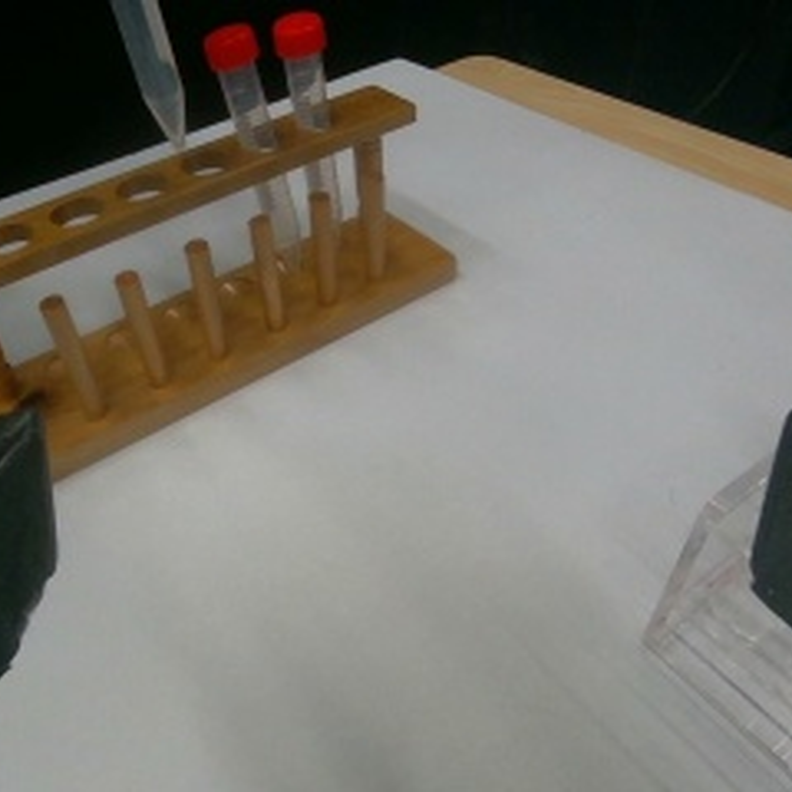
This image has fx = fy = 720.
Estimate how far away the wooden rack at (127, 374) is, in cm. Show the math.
Physical size ≈ 10.5 cm
Opposite edges: (141, 169), (226, 394)
Size in the image = √((226 − 141)² + (394 − 169)²) = 241 px
Distance from the camera = focal length × physical size / size in the image = 720 × 10.5 / 241 = 31.4 cm
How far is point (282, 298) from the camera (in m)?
0.328
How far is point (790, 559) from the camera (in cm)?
7.9
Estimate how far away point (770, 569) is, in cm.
8.1
